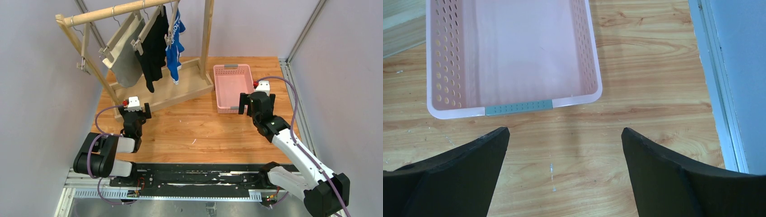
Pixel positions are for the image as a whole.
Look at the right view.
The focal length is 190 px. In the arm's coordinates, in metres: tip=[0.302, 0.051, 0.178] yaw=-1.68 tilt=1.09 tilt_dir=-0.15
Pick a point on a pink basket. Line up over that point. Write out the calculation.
Pink basket: at (588, 54)
Spot straight below the gripper: (561, 142)
Gap right in the picture ~ 0.035 m
Gap up in the picture ~ 0.118 m
Picture right, in the arm's axes = (cos(yaw), sin(yaw)) = (cos(-1.68), sin(-1.68)) = (-0.109, -0.994)
Picture up, in the arm's axes = (-sin(yaw), cos(yaw)) = (0.994, -0.109)
Move = gap right * picture right + gap up * picture up = 0.035 * (-0.109, -0.994) + 0.118 * (0.994, -0.109) = (0.113, -0.048) m
Goal = tip + move = (0.302, 0.051) + (0.113, -0.048) = (0.415, 0.003) m
Distance to move = sqrt(0.113**2 + (-0.048)**2) = 0.123 m
Lined up to begin with (within 0.02 m)? 0.123 >= 0.02, so no
